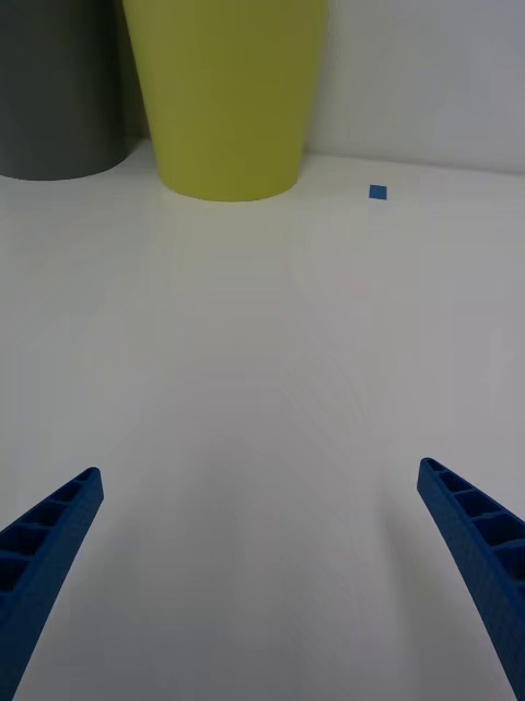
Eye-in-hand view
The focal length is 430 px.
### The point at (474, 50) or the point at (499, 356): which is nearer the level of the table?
It's the point at (499, 356).

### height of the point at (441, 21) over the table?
It's 0.146 m up.

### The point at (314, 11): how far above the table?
It's 0.157 m up.

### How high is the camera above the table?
It's 0.185 m up.

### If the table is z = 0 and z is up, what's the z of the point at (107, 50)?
It's 0.114 m up.

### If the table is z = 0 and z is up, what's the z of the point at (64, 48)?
It's 0.120 m up.

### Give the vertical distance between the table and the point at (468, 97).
Its height is 0.079 m.

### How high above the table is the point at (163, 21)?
Its height is 0.147 m.

